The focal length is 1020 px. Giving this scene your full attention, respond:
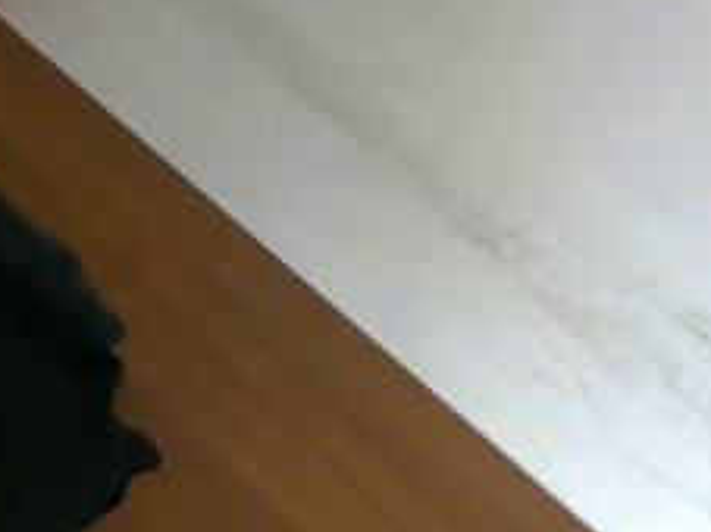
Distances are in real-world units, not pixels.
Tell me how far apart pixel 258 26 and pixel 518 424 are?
297 millimetres

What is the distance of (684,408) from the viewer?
0.599 m

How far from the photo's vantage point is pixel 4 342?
1.564 feet

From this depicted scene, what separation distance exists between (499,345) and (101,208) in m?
0.265

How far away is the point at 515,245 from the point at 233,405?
189 millimetres

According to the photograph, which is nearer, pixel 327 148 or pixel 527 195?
pixel 527 195

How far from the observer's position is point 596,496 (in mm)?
666

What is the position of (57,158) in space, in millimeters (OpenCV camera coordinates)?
(-195, -70, 654)

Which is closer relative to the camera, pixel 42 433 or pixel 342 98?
pixel 42 433

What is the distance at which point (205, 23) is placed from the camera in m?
0.621

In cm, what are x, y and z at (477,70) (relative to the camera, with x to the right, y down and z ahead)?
(6.1, -10.1, 55.1)

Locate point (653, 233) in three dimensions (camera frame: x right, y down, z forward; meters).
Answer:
(0.152, -0.016, 0.552)

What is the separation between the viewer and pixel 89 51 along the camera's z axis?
677 mm

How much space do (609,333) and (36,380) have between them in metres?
0.321

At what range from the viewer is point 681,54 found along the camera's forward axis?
1.637 ft

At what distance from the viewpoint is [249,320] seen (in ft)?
2.132

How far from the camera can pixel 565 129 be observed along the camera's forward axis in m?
0.546

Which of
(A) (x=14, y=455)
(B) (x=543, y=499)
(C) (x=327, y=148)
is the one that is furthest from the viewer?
(B) (x=543, y=499)

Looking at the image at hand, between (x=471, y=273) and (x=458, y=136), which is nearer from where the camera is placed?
(x=458, y=136)

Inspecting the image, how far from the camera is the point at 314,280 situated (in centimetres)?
68.7

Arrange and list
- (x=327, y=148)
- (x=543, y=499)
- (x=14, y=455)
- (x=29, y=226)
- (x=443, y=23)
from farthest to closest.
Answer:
(x=543, y=499) > (x=327, y=148) > (x=29, y=226) > (x=443, y=23) > (x=14, y=455)

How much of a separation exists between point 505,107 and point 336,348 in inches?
7.90

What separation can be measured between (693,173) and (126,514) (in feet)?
1.111
